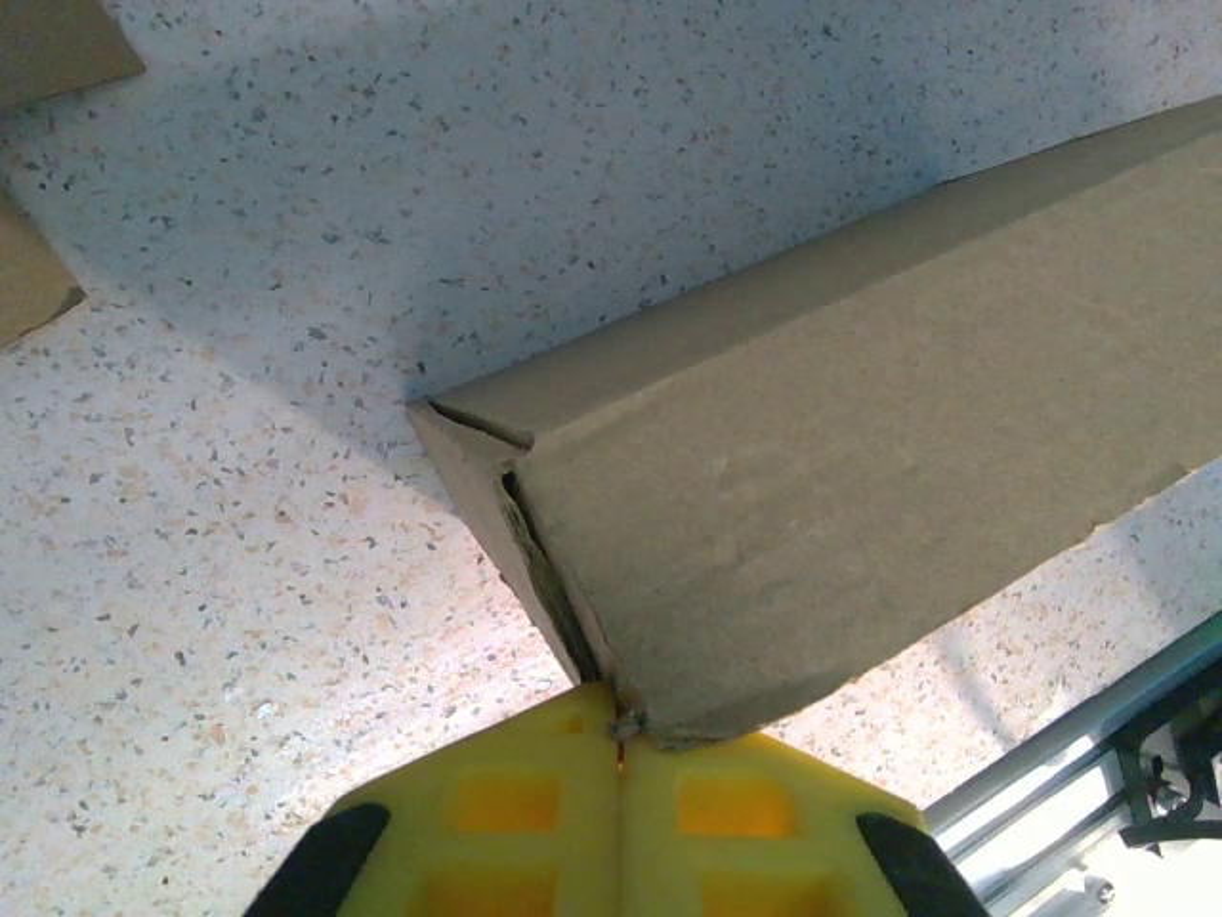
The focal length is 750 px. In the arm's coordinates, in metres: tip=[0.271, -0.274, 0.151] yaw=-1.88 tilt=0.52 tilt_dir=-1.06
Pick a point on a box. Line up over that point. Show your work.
Box: at (858, 497)
Spot straight below the gripper: (456, 528)
Gap right in the image ~ 0.024 m
Gap up in the image ~ 0.030 m
Image right, in the arm's axes = (cos(yaw), sin(yaw)) = (cos(-1.88), sin(-1.88)) = (-0.304, -0.953)
Image up, in the arm's axes = (-sin(yaw), cos(yaw)) = (0.953, -0.304)
Move = gap right * image right + gap up * image up = 0.024 * (-0.304, -0.953) + 0.030 * (0.953, -0.304) = (0.021, -0.032) m
New position = tip + move = (0.271, -0.274) + (0.021, -0.032) = (0.292, -0.306) m
Length of the move = sqrt(0.021**2 + (-0.032)**2) = 0.038 m
Lined up before the move (within 0.02 m)? 0.038 >= 0.02, so no
